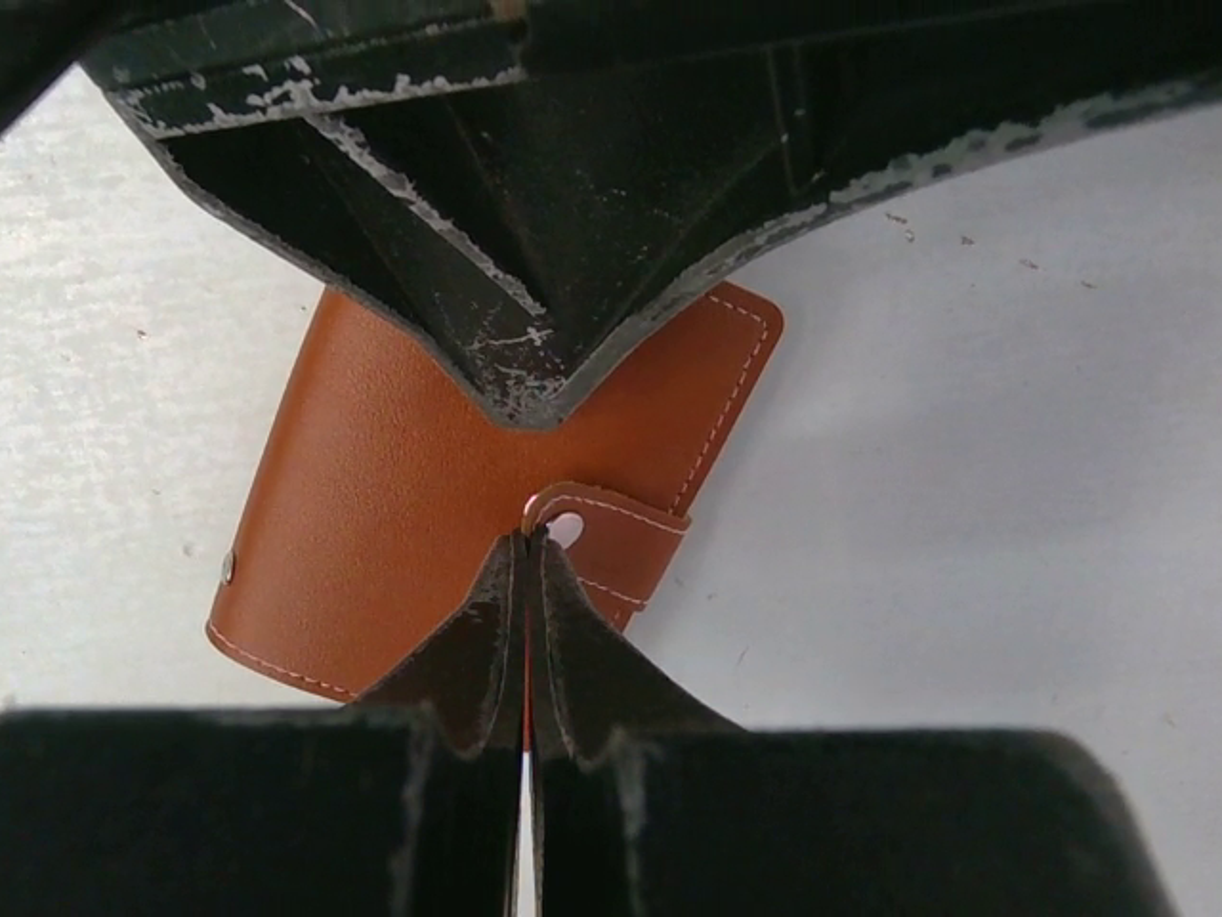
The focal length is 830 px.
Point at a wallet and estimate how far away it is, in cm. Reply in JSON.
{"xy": [369, 478], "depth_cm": 15.2}
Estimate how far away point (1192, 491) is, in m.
0.190
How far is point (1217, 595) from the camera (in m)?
0.201
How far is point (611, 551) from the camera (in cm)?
15.5
